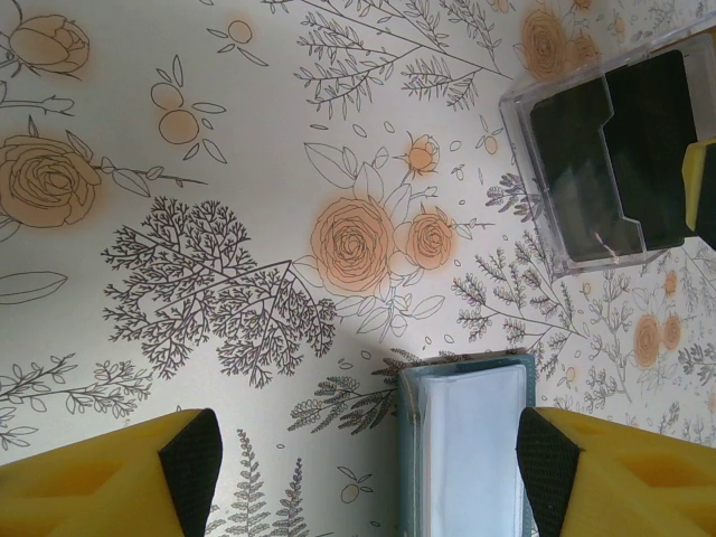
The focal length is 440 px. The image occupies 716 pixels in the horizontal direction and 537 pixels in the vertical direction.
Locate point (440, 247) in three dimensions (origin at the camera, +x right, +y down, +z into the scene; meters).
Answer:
(0.037, -0.010, 0.207)

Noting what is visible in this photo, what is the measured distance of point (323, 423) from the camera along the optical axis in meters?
0.175

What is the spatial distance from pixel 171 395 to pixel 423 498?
117 millimetres

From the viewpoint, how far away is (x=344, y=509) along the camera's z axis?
180mm

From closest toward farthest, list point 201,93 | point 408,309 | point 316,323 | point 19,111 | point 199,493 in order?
point 199,493, point 19,111, point 201,93, point 316,323, point 408,309

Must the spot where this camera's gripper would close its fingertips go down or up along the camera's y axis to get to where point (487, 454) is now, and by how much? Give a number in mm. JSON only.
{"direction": "down", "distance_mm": 56}

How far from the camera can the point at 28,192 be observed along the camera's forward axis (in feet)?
0.402

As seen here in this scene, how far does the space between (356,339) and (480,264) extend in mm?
81

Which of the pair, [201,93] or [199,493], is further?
[201,93]

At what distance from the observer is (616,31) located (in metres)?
0.290

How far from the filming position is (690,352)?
359 mm

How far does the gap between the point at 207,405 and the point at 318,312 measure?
0.052m

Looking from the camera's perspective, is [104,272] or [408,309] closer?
[104,272]

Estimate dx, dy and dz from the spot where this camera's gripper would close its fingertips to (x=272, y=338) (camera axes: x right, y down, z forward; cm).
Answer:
(-3.5, -0.9, 6.9)

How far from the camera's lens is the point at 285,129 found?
0.539 feet

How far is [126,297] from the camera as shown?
136mm

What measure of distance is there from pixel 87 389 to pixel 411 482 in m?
0.134

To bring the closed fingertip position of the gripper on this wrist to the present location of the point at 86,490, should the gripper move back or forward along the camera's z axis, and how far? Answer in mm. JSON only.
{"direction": "back", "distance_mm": 23}

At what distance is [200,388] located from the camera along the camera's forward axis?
149 millimetres

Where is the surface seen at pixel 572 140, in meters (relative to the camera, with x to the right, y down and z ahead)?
(0.108, -0.066, 0.221)

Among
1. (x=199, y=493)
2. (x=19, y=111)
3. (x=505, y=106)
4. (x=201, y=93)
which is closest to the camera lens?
(x=199, y=493)

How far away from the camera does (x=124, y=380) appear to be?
0.447 feet

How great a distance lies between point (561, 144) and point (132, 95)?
0.648 feet

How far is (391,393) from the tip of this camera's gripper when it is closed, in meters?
0.102

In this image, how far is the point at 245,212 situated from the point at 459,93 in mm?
124

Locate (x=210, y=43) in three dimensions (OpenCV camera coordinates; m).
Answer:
(-0.052, -0.078, 0.149)

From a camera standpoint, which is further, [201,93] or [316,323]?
[316,323]
